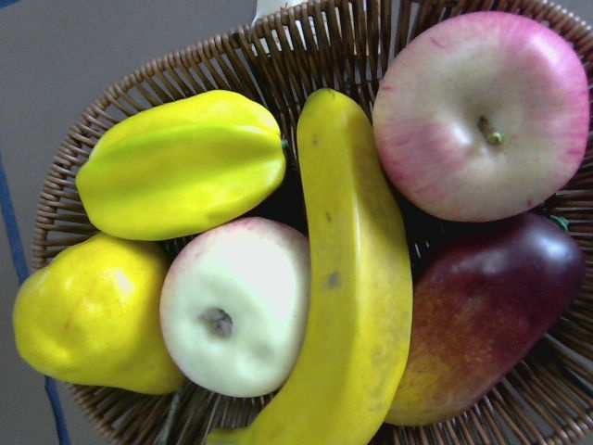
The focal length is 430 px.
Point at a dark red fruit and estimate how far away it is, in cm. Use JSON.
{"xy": [490, 314], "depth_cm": 17.3}
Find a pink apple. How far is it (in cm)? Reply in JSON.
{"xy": [483, 112], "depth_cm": 15.2}
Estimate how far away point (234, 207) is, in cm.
19.0
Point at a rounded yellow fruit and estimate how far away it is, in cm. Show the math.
Position in the image: (93, 314)
Endpoints: (83, 241), (103, 386)
Apparent span = sqrt((103 - 83)^2 + (386 - 241)^2) = 146 px
Actual span ≈ 6.8 cm
Depth = focal length * actual span / apparent span = 430 * 6.8 / 146 = 20.0 cm
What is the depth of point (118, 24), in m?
0.266
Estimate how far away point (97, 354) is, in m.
0.185
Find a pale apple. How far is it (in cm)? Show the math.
Position in the image: (236, 321)
Endpoints: (219, 392), (248, 218)
Apparent span = sqrt((248 - 219)^2 + (392 - 218)^2) = 176 px
Actual span ≈ 7.6 cm
Depth = focal length * actual span / apparent span = 430 * 7.6 / 176 = 18.6 cm
